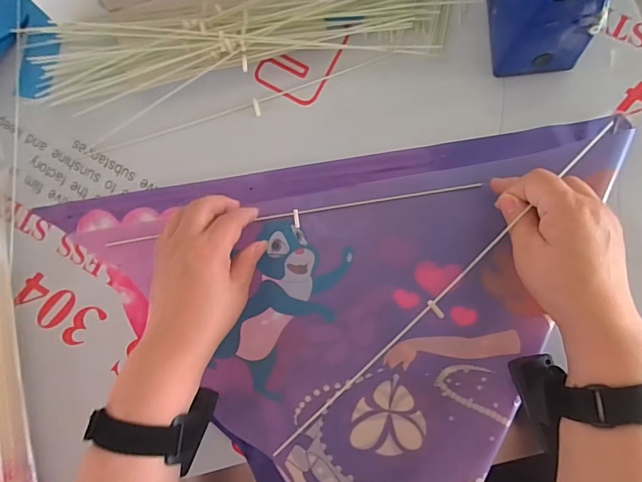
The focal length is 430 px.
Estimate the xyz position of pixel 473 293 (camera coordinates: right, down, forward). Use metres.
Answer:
(0.138, 0.048, 0.374)

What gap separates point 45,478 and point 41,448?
2.7cm

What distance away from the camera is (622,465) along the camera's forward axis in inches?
9.53

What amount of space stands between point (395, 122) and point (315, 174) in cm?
9.7

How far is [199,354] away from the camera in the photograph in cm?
31.6

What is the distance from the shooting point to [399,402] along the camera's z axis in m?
0.367

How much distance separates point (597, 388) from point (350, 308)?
201mm

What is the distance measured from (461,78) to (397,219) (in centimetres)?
14.6

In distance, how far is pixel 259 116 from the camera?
0.430m

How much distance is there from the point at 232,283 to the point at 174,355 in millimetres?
70

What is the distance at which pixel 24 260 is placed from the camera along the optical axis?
0.438 meters

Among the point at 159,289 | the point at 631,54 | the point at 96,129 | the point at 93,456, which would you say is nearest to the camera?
the point at 93,456

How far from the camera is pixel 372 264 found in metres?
0.390

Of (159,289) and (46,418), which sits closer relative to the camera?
(159,289)

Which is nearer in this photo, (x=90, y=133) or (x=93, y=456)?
(x=93, y=456)

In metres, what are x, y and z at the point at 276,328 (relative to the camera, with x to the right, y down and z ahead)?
(-0.041, 0.083, 0.397)

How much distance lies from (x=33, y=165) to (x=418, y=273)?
15.74 inches

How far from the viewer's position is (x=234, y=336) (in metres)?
0.399

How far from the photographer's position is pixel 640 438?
9.50 inches

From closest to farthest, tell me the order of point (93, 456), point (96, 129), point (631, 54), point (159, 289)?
1. point (93, 456)
2. point (159, 289)
3. point (631, 54)
4. point (96, 129)

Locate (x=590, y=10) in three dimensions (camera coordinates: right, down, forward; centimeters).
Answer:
(19.8, -16.8, 31.7)

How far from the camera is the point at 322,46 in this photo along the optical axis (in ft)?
1.373
